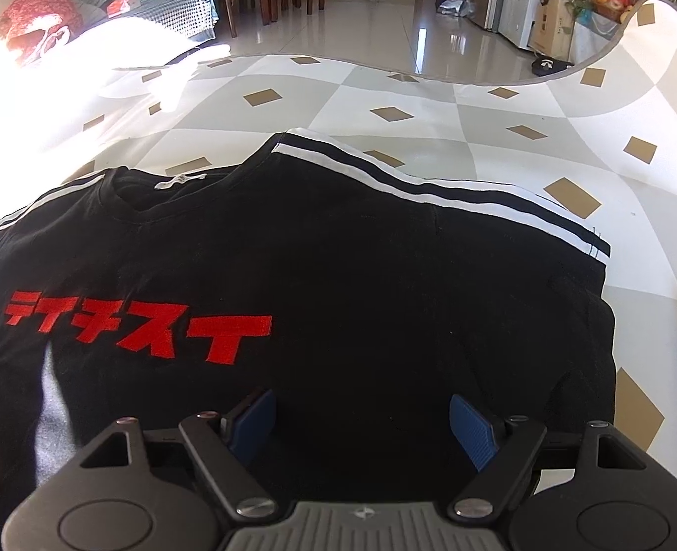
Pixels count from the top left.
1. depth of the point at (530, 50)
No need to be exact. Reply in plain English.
About 172 cm.
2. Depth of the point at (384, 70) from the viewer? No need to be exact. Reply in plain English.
That's 59 cm.
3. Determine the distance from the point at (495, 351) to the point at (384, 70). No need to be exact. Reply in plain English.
Looks like 59 cm.
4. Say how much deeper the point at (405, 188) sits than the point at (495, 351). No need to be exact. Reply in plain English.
The point at (405, 188) is 8 cm farther back.
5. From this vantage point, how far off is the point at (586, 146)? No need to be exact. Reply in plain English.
It's 38 cm away.
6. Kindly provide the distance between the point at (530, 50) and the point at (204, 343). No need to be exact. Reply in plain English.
Close to 241 cm.
